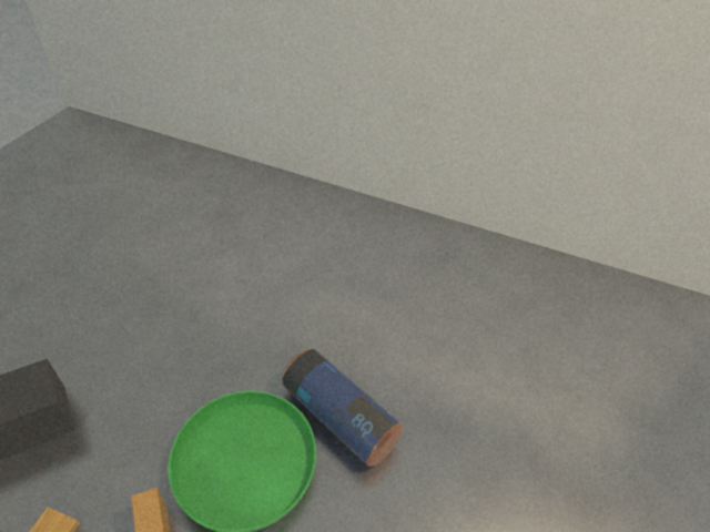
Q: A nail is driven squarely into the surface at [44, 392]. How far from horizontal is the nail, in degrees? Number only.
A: 90
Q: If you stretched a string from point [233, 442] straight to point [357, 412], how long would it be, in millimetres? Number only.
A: 134
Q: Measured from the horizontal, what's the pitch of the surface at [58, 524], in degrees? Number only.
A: 0
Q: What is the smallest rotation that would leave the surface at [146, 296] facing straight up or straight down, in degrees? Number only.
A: 0
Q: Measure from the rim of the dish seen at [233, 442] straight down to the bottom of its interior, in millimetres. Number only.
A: 17
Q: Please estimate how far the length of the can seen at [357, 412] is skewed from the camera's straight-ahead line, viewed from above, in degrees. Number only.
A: 51
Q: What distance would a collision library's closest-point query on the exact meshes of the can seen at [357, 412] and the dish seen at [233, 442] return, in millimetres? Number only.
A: 8
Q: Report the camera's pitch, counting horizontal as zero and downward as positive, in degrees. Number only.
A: 46
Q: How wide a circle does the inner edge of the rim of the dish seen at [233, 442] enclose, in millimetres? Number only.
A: 139
